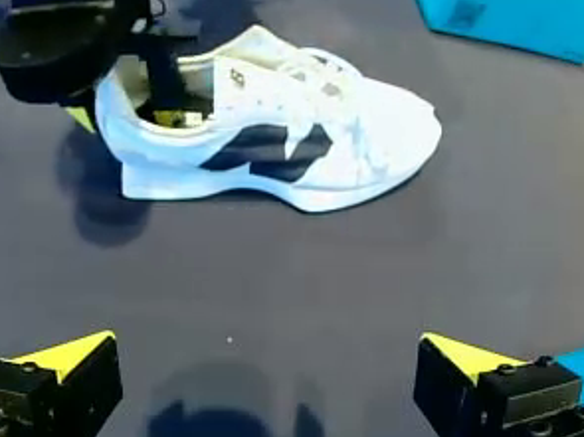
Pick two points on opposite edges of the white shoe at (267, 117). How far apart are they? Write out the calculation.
Physical size ≈ 13.0 cm
Edge pixels: (262, 195), (274, 33)
Apparent size = √((274 - 262)² + (195 - 33)²) = 162 px
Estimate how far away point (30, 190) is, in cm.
33.8
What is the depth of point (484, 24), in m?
0.463
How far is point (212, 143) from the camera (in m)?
0.287
